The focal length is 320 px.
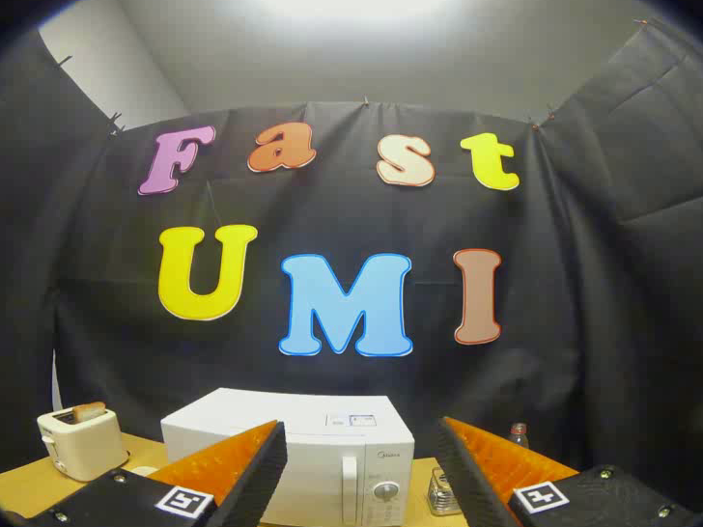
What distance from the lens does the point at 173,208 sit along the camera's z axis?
2.924 feet

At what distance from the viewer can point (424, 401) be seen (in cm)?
74.5

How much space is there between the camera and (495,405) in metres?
0.722

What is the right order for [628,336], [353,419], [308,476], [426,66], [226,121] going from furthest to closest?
[426,66] > [226,121] > [628,336] > [353,419] > [308,476]

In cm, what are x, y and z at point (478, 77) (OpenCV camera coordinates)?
(85.0, -153.0, 171.3)

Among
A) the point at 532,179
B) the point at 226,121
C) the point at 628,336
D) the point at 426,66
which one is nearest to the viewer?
the point at 628,336

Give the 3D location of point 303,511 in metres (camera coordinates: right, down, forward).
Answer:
(-0.079, 0.425, 0.332)

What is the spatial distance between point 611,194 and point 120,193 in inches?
61.31

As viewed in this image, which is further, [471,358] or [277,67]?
[277,67]

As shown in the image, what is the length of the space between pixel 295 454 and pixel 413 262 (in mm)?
626

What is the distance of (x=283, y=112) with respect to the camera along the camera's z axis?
3.377 feet

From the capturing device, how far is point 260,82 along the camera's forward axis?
1.906 m

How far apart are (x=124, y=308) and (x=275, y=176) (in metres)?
0.661

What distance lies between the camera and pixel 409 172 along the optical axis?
3.027ft

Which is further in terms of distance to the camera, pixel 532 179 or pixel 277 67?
pixel 277 67

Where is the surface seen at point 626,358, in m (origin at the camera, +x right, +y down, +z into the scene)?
(0.675, 0.240, 0.520)

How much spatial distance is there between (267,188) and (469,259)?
0.640m

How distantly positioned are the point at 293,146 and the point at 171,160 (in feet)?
1.476

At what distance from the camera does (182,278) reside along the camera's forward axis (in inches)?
32.36

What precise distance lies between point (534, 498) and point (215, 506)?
0.096 metres

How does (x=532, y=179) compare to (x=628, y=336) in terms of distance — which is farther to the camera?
(x=532, y=179)

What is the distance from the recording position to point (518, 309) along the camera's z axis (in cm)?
78.4

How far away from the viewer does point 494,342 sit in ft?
2.567
